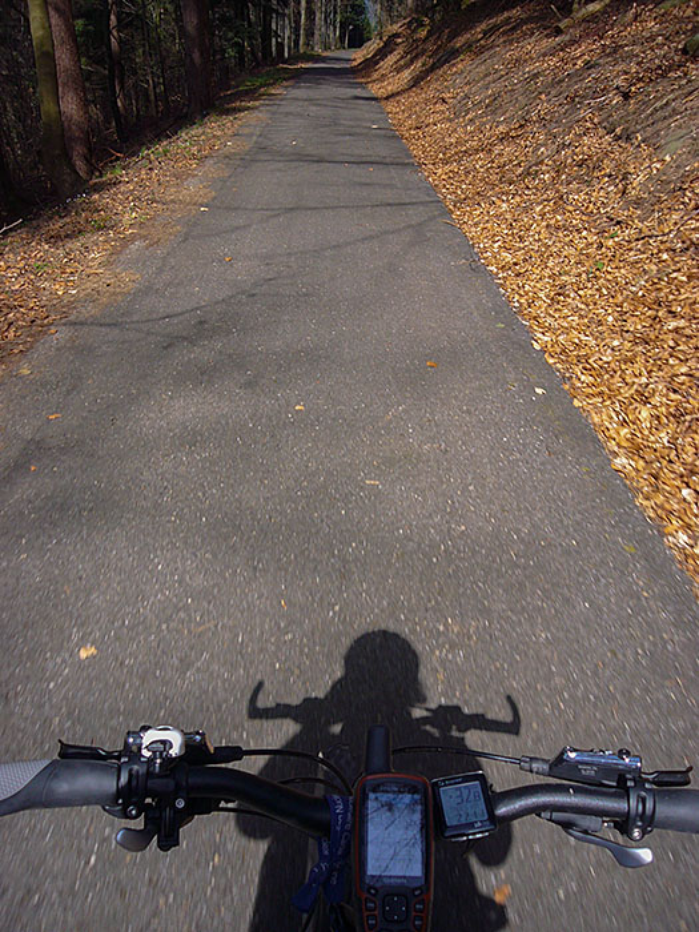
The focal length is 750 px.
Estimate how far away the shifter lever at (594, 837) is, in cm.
60.5
